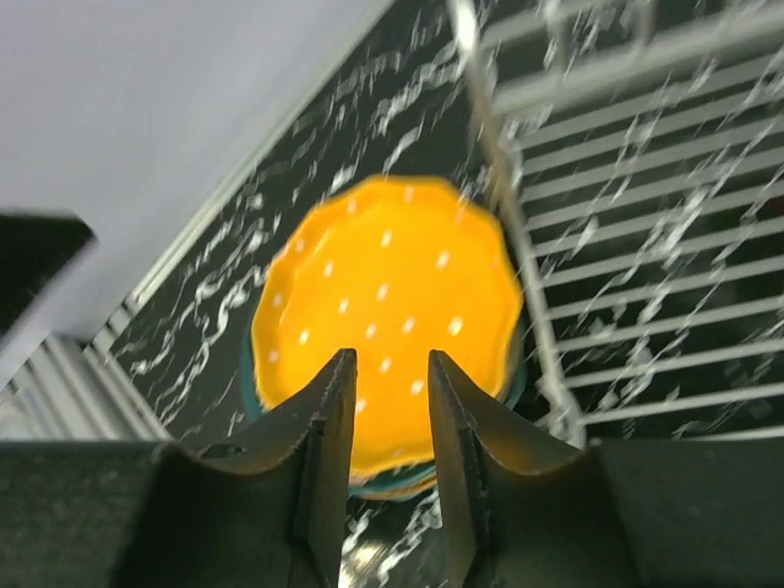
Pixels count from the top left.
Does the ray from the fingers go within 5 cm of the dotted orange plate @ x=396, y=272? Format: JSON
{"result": false}
